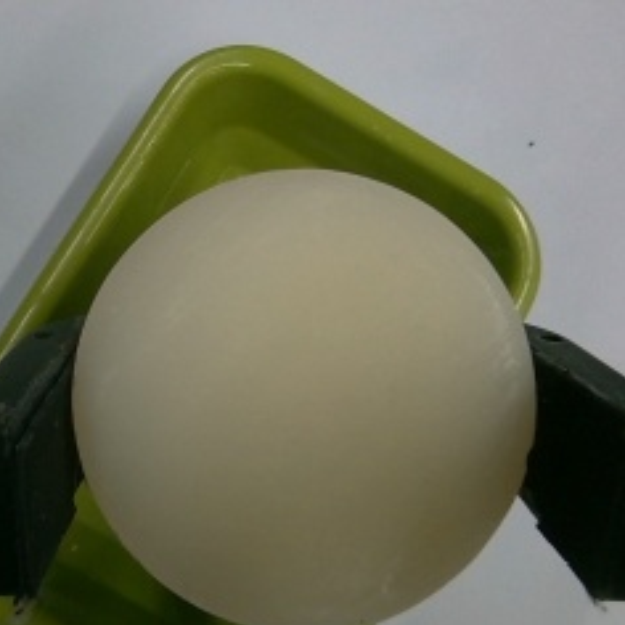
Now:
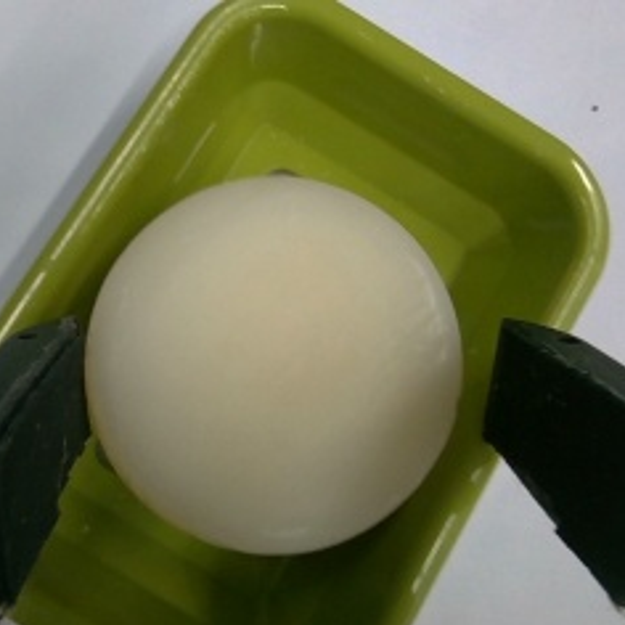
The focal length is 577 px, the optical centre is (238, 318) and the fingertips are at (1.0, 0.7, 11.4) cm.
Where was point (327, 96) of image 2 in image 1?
[288, 141]
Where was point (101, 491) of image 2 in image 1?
[89, 511]
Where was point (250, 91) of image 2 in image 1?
[218, 136]
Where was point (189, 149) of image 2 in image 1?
[166, 188]
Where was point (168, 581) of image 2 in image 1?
[153, 598]
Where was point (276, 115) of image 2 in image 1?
[242, 157]
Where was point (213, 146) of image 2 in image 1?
[186, 184]
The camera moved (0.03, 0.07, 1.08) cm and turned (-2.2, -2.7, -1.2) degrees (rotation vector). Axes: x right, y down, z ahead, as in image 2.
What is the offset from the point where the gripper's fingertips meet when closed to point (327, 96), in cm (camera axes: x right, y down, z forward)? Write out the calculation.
Same point in image 1: (288, 141)
Lens distortion: small
Without the rotation = (288, 141) rotated by (2.2, 2.7, 1.2) degrees = (320, 117)
Shift in y = 117 - 96 = 21 px
Pixels from centre = 117 - 318 = -201 px
Depth = (focal length × move down - pixels from centre × move ahead) / shift = (577 × 0.07 - (-201) × 1.08) / 21 = (40.39 - (-217.08)) / 21 = 257.47 / 21 = 12.3 cm
Right of the camera = (x - centre x) × depth / focal length = (327 - 238) × 12.3 / 577 = 1.9 cm
Down from the camera = (y - centre y) × depth / focal length = (96 - 318) × 12.3 / 577 = -4.7 cm
From the fingertips = (right, down, depth) - fingertips = (1.9, -4.7, 12.3) - (1.0, 0.7, 11.4) = (0.9, -5.4, 0.9) cm
Between the fingers? no
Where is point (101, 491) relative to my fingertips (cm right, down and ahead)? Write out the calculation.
Same point in image 1: (89, 511)
Lens distortion: small, but the point shifts too little to triangulate reliably
Estimated depth ≈ 12.8 cm
Right of the camera = (x - centre x) × depth / focal length = (101 - 238) × 12.8 / 577 = -3.0 cm
Down from the camera = (y - centre y) × depth / focal length = (491 - 318) × 12.8 / 577 = 3.8 cm
From the fingertips = (right, down, depth) - fingertips = (-3.0, 3.8, 12.8) - (1.0, 0.7, 11.4) = (-4.0, 3.1, 1.4) cm
Between the fingers? no
